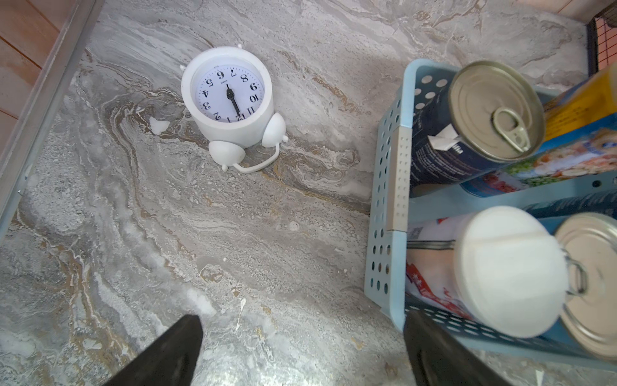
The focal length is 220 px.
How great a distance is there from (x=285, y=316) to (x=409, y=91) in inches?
8.70

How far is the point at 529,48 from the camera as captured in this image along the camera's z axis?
0.32 m

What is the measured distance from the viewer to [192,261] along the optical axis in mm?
213

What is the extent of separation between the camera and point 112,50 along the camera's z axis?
0.25 metres

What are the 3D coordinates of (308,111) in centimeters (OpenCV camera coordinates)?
(0.7, -9.6, 25.8)

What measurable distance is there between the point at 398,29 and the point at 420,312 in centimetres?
34.4

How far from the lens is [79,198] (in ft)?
0.70

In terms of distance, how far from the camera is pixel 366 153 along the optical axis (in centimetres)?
25.6

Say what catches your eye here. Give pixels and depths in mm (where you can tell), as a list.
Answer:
- white clock (227, 100): 219 mm
- light blue basket (384, 200)

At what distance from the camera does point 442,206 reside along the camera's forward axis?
0.25 m

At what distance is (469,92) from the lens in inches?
6.04

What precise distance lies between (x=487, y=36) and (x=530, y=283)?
0.36m

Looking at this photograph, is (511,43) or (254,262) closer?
(254,262)

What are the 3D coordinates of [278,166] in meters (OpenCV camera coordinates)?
(-0.028, -0.032, 0.241)

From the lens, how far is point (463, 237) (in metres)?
0.12

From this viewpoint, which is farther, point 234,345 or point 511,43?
point 511,43

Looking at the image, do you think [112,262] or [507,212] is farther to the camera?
[112,262]

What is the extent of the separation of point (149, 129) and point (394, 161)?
24.9cm
